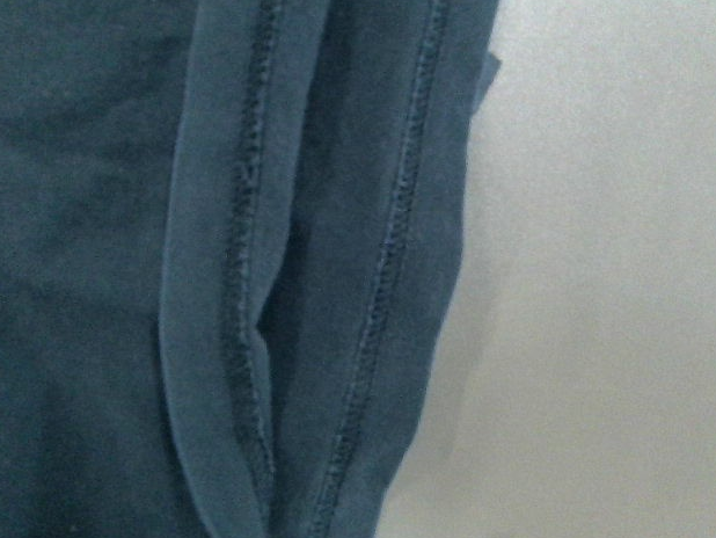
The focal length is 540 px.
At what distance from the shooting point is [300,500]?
14.5 centimetres

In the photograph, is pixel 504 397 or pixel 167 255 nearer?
pixel 167 255

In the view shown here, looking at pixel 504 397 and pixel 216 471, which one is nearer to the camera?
pixel 216 471

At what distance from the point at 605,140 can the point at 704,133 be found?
0.104 ft

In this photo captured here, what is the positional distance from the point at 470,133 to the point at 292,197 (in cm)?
5.4

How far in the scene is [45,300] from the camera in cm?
12.6

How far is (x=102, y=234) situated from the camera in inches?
5.00

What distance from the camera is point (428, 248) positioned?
5.31 inches

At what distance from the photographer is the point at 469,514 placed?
0.16 meters

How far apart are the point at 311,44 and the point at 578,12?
0.251 ft

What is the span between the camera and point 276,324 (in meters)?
0.14

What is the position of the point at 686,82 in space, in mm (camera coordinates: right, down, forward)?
(95, -54, 154)

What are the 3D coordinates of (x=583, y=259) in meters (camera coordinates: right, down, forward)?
(0.066, -0.003, 0.156)

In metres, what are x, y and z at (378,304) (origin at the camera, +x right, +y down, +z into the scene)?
(0.005, 0.009, 0.135)

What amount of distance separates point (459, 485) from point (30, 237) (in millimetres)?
132

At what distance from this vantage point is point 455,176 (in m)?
0.14

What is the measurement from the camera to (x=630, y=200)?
0.512ft

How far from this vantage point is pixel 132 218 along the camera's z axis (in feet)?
0.42

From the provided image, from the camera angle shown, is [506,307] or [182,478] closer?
[182,478]

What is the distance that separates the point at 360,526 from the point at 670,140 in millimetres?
144

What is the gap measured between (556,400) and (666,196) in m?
0.07
